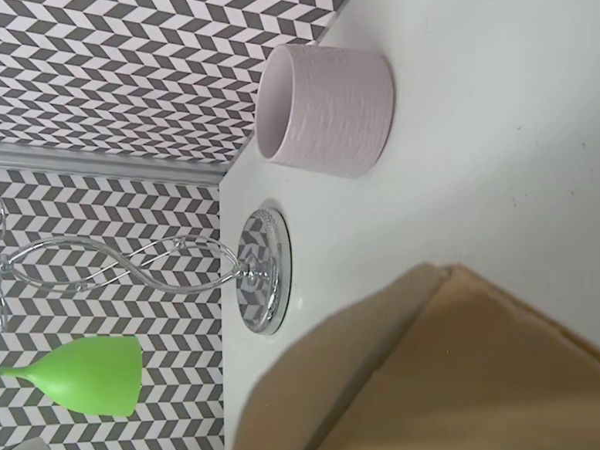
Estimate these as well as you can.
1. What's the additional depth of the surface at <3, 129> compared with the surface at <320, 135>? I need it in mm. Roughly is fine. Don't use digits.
Three hundred sixteen millimetres.
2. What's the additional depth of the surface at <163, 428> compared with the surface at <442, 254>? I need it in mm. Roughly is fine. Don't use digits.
Four hundred forty-eight millimetres.
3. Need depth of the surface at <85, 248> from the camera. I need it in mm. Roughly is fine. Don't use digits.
Seven hundred ninety-five millimetres.
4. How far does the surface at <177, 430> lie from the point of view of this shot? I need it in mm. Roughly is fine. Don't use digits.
Eight hundred twenty millimetres.
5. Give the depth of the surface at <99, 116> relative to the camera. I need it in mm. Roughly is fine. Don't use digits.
Seven hundred sixteen millimetres.
